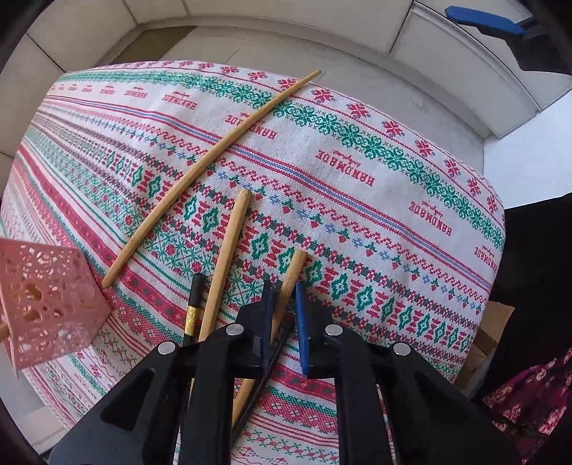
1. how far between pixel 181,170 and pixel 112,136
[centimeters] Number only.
10.1
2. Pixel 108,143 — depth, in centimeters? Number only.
13.8
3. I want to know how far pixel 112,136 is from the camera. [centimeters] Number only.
13.9
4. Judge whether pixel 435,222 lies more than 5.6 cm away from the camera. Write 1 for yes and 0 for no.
1
